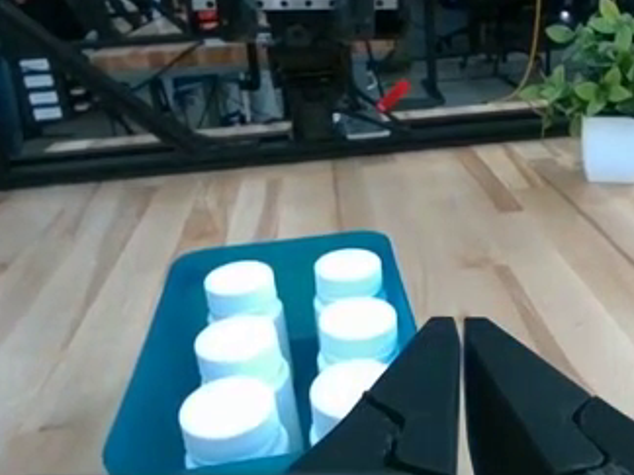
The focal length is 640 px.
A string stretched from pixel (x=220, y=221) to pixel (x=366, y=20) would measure 22cm.
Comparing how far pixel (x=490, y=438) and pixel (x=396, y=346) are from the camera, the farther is pixel (x=396, y=346).
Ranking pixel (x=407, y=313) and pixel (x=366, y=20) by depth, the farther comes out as pixel (x=366, y=20).
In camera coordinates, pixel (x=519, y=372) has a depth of 8cm.
